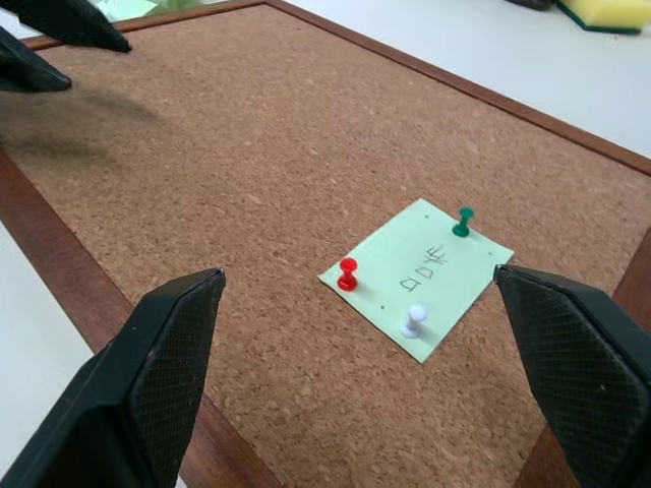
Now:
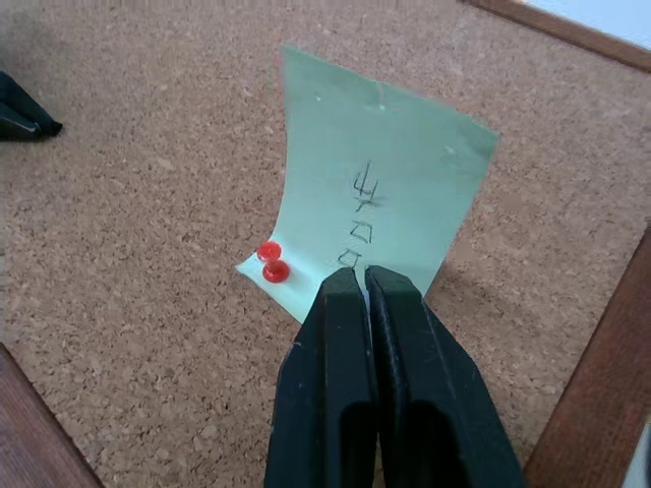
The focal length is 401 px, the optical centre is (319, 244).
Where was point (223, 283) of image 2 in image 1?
[307, 288]
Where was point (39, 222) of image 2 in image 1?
[161, 233]
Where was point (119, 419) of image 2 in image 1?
[236, 378]
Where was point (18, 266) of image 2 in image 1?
[148, 264]
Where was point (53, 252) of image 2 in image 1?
[174, 256]
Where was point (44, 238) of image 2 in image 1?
[165, 245]
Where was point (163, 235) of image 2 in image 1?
[258, 250]
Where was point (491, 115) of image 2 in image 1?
[502, 183]
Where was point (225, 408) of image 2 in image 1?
[316, 375]
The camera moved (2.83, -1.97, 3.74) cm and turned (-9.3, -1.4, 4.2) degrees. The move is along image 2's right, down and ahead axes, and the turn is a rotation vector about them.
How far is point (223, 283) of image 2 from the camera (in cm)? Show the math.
Match in image 1: (307, 288)
Lens distortion: small
Without the rotation = (307, 288) rotated by (9.3, 1.4, -4.2) degrees = (318, 223)
Disparity in x = 318 - 223 = 95 px
Pixels from centre = 318 - 319 = -1 px
Depth = (focal length * move right - pixels from centre * move ahead) / disparity = (401 * 2.83 - (-1) * 3.74) / 95 = (1134.83 - (-3.74)) / 95 = 1138.57 / 95 = 12.0 cm
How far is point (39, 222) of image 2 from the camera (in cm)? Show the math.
Match in image 1: (161, 233)
Lens distortion: small
Without the rotation = (161, 233) rotated by (9.3, 1.4, -4.2) degrees = (167, 179)
Disparity in x = 167 - 39 = 128 px
Pixels from centre = 167 - 319 = -152 px
Depth = (focal length * move right - pixels from centre * move ahead) / disparity = (401 * 2.83 - (-152) * 3.74) / 128 = (1134.83 - (-568.48)) / 128 = 1703.31 / 128 = 13.3 cm
